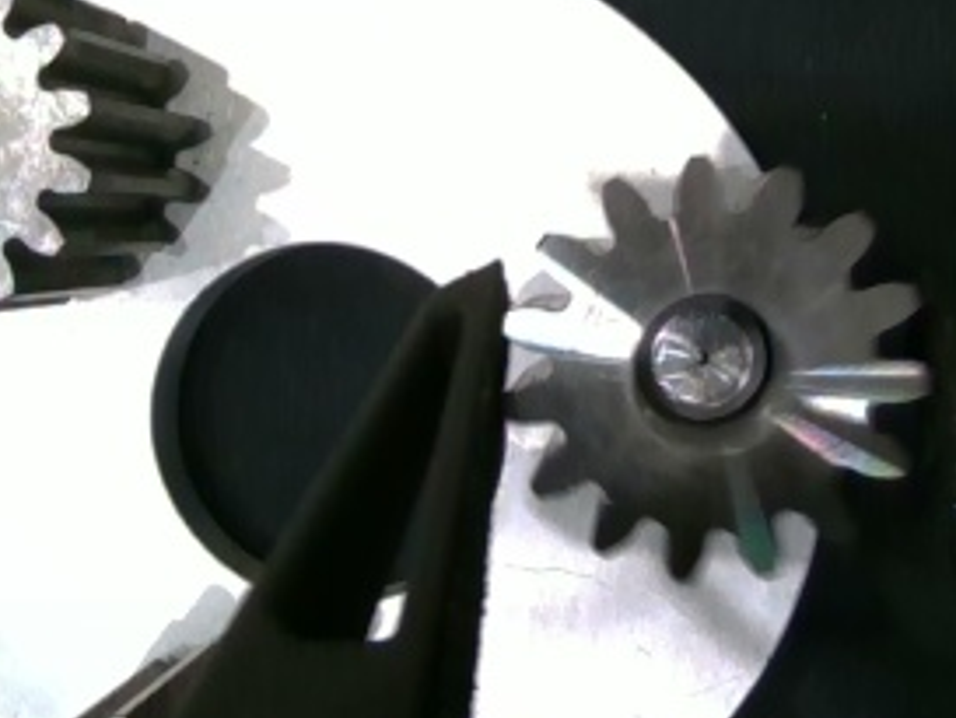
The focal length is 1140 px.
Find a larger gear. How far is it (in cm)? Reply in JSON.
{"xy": [709, 387], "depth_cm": 12.3}
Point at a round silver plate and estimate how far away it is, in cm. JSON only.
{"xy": [453, 89], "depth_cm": 15.4}
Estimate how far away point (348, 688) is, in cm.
7.4
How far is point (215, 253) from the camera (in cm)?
16.0
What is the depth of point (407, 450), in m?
0.10
